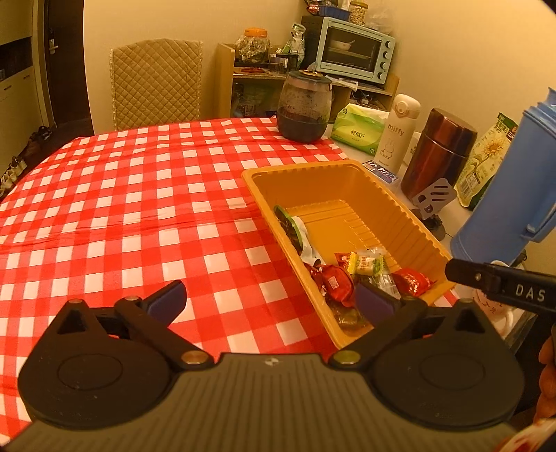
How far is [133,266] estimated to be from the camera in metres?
0.290

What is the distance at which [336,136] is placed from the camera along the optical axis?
62.9 cm

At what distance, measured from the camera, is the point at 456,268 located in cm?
18.8

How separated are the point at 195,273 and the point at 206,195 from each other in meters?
0.151

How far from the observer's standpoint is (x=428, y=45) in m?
0.848

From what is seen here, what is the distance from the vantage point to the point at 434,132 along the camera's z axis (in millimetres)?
399

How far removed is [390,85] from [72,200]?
1.473 meters

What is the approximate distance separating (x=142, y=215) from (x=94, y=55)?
3.984 feet

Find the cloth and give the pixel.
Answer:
[138,194]

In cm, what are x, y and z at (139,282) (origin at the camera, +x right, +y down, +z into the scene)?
(-15.6, 7.5, 27.5)

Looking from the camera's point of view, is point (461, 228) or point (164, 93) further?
point (164, 93)

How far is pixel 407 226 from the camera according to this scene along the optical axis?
1.105 feet

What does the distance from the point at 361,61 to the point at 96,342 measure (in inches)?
56.87

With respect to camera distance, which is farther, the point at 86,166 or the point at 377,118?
the point at 377,118

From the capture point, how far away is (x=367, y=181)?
401 millimetres

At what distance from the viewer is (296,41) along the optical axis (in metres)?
1.073

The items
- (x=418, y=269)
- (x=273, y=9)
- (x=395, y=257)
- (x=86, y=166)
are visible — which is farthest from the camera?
(x=273, y=9)

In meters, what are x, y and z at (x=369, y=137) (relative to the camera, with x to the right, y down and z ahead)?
(0.250, -0.207, 0.597)
